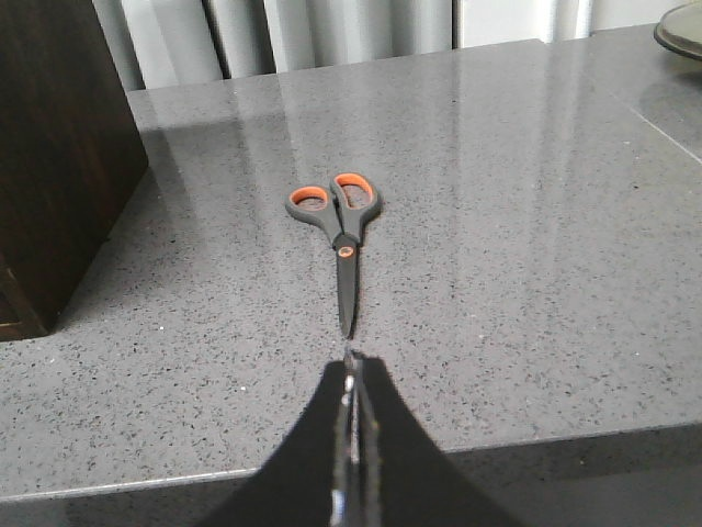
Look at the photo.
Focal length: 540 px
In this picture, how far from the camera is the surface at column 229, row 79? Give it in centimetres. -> Estimated at 76.8 cm.
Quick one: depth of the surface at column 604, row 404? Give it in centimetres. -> Close to 26.9 cm.
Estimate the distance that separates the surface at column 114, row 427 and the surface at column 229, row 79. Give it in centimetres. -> Approximately 58.7 cm.
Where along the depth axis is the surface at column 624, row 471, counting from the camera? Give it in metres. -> 0.272 m or so.
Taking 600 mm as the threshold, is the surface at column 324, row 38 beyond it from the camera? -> Yes
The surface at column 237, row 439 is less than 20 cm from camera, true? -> No
